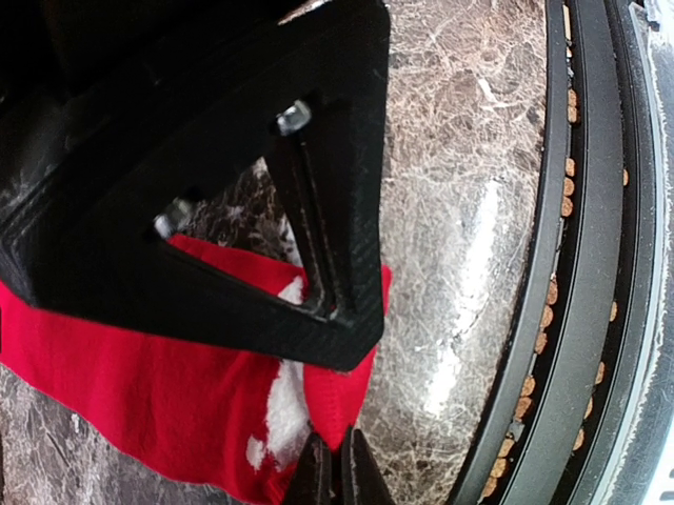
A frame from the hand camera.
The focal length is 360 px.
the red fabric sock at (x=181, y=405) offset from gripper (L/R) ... 4.9 cm left
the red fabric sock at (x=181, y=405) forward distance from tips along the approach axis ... 1.2 cm
